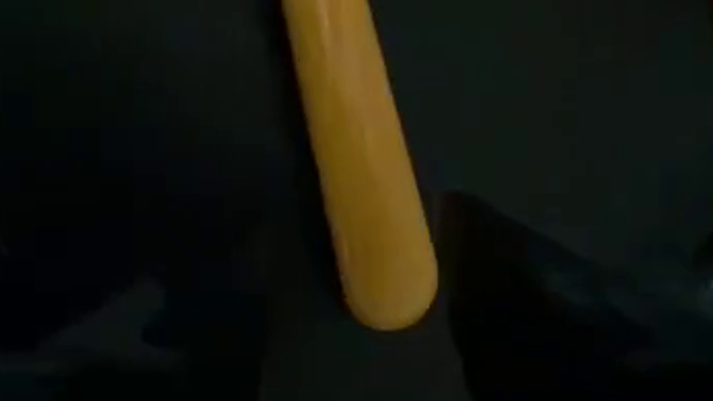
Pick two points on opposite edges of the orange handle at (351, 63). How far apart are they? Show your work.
True span: about 1.5 cm
Edges: (299, 76), (381, 57)
Span in pixels = sqrt((381 - 299)^2 + (76 - 57)^2) = 84 px
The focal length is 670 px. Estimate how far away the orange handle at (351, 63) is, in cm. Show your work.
Depth = focal length * true span / span in pixels = 670 * 1.5 / 84 = 12.0 cm
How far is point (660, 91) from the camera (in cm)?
16.0
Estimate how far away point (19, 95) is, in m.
0.108
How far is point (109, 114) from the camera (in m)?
0.113
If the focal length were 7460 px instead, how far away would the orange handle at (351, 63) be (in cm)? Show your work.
Depth = focal length * true span / span in pixels = 7460 * 1.5 / 84 = 133.2 cm
